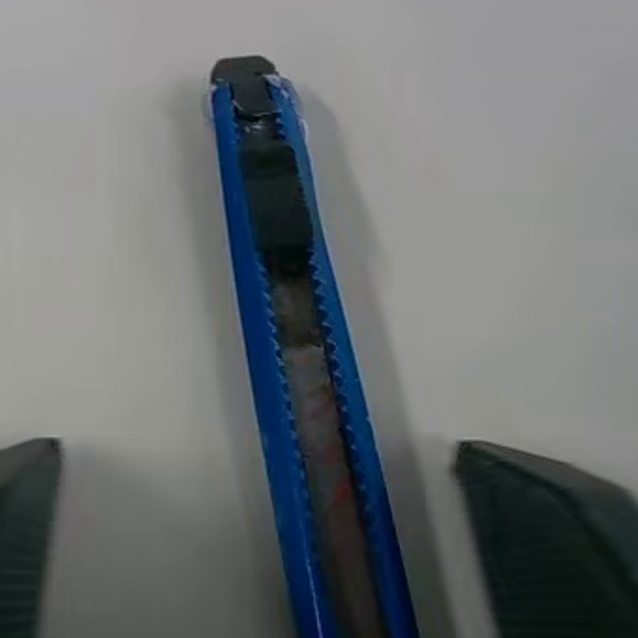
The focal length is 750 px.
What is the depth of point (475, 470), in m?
0.097
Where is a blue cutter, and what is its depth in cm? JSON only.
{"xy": [342, 565], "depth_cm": 9.5}
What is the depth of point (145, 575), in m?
0.100
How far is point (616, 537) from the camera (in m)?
0.069
